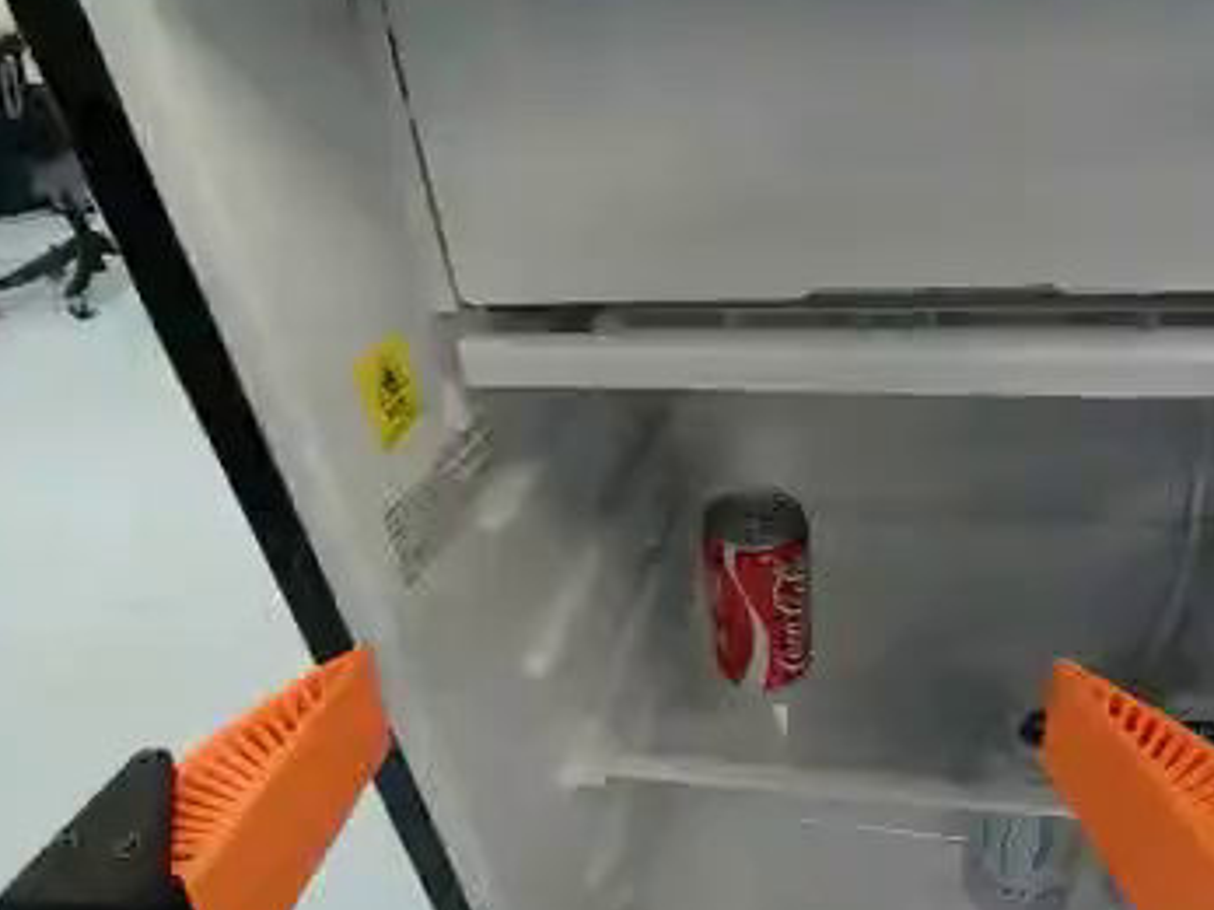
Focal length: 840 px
Please give distance of the red can from the fridge. Measure in cm. Leave out the unit. Answer: 27.8
I'd like to know the width of the red can. Measure in cm. Leave out the unit. Answer: 5.5
What size is the red can along its longest edge? Measure in cm. Leave out the unit. Answer: 11.0
